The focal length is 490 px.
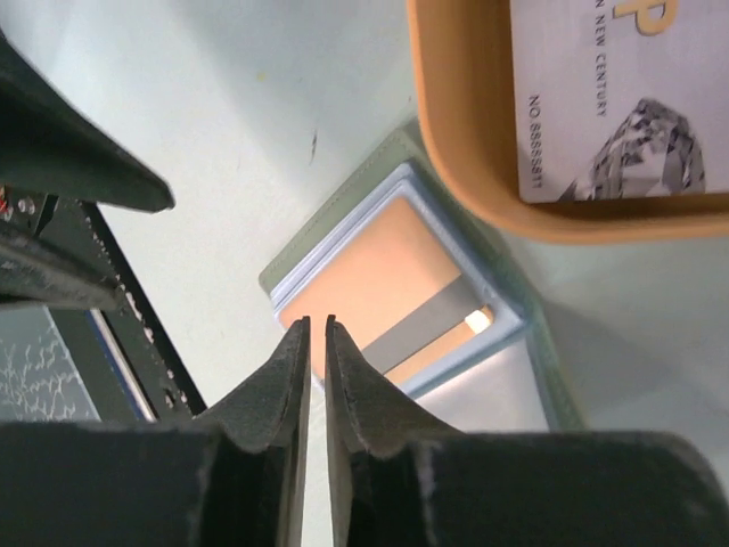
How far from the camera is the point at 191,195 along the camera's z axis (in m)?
0.261

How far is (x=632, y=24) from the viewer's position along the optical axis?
0.117m

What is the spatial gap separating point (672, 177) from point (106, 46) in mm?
299

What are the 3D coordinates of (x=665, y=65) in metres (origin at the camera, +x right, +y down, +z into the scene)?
(0.067, -0.047, 0.115)

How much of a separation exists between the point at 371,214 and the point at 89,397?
32.2cm

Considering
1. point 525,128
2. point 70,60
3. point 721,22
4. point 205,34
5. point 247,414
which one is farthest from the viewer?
point 70,60

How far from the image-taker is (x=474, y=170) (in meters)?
0.136

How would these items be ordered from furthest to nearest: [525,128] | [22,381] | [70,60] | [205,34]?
[22,381], [70,60], [205,34], [525,128]

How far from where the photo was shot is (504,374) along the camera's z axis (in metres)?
0.181

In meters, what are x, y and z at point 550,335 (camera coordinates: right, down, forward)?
(0.061, 0.021, 0.168)

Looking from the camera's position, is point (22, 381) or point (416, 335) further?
point (22, 381)

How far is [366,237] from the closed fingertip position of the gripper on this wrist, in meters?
0.050

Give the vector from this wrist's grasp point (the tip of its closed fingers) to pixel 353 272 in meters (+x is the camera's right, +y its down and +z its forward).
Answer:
(0.010, -0.017, 0.043)

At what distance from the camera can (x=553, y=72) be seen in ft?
0.425

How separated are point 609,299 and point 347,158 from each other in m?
0.107

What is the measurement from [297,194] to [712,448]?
17.0cm

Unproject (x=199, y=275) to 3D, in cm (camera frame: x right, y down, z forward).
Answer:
(-9.3, 0.1, 27.1)

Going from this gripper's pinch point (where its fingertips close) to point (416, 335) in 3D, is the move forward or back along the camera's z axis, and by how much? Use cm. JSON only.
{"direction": "forward", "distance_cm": 3.3}

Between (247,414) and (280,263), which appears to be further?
(280,263)

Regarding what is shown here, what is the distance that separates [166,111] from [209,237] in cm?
7.3

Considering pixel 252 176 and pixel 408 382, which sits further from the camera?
pixel 252 176

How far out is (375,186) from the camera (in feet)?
0.639

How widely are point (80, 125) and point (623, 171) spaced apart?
0.509ft

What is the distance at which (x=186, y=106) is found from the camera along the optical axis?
0.249m

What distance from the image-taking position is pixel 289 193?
221 mm

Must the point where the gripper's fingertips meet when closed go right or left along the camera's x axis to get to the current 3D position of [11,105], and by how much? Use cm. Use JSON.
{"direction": "left", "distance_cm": 9.4}

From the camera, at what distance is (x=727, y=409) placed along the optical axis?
145mm
